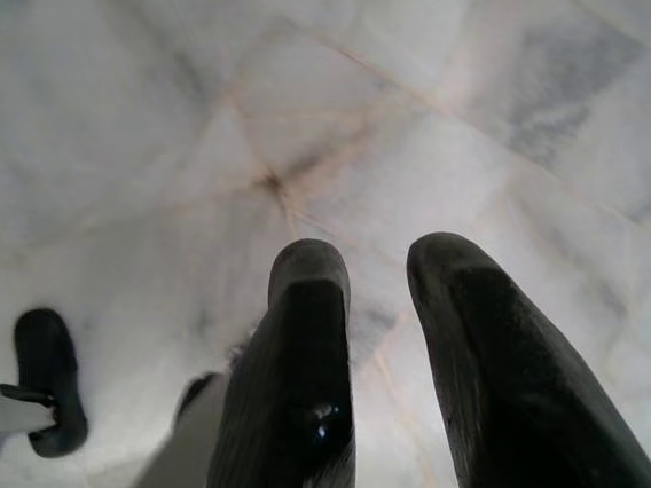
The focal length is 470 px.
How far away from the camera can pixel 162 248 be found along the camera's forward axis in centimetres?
64.3

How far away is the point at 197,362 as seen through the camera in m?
0.641

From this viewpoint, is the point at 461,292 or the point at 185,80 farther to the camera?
the point at 185,80

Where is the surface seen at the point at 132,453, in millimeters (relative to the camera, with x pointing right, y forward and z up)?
(-268, 634, -290)

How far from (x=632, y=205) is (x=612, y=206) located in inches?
1.22

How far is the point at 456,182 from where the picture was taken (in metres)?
0.669

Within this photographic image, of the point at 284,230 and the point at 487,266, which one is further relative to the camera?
the point at 284,230

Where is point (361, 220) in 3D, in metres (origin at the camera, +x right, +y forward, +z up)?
(0.051, 0.658, 0.034)

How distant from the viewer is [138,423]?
24.98 inches

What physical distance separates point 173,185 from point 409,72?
14.94 inches

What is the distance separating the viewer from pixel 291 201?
0.654m

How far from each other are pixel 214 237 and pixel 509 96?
480mm

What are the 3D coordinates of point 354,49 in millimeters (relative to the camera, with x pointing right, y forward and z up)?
(42, 672, 286)

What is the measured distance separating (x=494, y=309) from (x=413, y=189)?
24.16 inches

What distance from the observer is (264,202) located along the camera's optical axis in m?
0.652

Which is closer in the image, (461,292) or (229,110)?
(461,292)

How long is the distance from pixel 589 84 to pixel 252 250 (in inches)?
22.43

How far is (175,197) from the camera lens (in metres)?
0.646

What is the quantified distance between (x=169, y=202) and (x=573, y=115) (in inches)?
24.07

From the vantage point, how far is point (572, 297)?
0.673m

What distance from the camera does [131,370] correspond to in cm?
63.6
